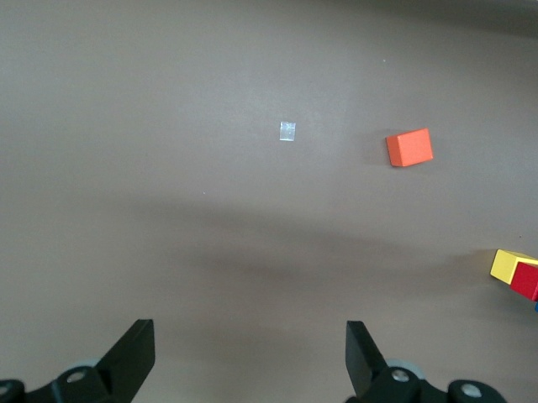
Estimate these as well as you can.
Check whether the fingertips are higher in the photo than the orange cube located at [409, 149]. No.
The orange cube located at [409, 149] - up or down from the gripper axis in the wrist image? Up.
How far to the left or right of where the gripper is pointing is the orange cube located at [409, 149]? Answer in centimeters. 22.2 centimeters to the right.
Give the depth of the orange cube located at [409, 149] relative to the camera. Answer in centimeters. 49.8 centimeters.
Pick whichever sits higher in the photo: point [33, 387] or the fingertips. The fingertips.
